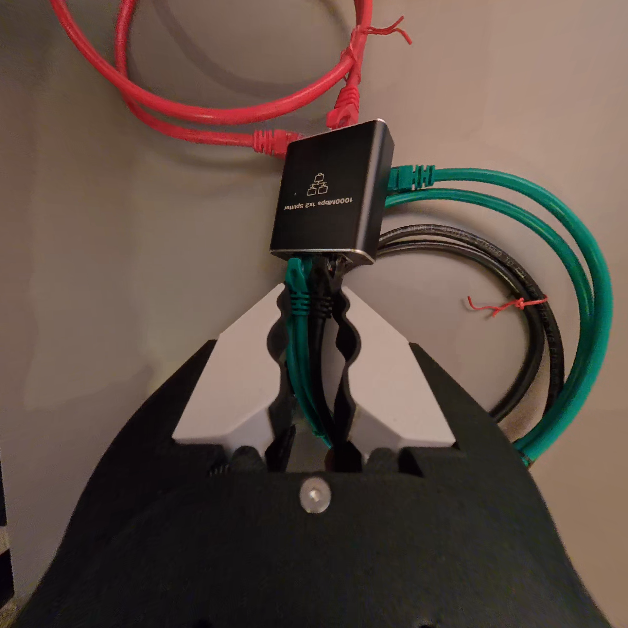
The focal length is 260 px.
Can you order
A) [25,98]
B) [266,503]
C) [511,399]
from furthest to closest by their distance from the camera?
1. [25,98]
2. [511,399]
3. [266,503]

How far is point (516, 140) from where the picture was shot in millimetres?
158

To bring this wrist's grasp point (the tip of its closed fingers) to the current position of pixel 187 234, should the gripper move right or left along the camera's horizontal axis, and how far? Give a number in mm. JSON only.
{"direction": "left", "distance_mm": 79}

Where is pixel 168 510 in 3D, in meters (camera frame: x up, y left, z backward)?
(-0.035, 0.026, -0.047)

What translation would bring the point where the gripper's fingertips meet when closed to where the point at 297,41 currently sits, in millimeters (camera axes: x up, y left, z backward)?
(155, 11, -11)

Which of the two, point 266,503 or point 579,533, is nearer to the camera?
point 266,503

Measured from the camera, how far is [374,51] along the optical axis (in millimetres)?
162

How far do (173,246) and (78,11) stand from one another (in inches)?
6.47

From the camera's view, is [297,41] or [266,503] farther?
[297,41]

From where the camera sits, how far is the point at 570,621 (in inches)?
1.46

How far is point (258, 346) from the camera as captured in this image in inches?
3.55

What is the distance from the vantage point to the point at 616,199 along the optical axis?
0.15m

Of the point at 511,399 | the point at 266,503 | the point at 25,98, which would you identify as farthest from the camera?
the point at 25,98

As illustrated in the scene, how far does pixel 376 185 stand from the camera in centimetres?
11.2

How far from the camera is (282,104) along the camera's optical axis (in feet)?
0.40

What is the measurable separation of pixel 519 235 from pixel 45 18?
32.8 cm

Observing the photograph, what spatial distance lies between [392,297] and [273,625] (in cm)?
14.3

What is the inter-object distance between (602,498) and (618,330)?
0.316 ft

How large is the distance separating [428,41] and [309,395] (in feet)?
0.73

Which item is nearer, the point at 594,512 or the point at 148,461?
the point at 148,461

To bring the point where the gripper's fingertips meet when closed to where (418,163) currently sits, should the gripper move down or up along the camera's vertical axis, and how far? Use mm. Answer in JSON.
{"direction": "up", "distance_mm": 77}

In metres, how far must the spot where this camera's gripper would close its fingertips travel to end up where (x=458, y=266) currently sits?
0.09

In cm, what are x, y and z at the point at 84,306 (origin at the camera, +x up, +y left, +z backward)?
(0.5, 14.3, -16.5)

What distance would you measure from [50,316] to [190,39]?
19.6 centimetres

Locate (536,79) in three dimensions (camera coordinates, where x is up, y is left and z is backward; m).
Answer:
(0.140, -0.134, -0.158)

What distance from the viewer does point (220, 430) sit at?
0.07 meters

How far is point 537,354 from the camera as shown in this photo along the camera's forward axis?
0.15m
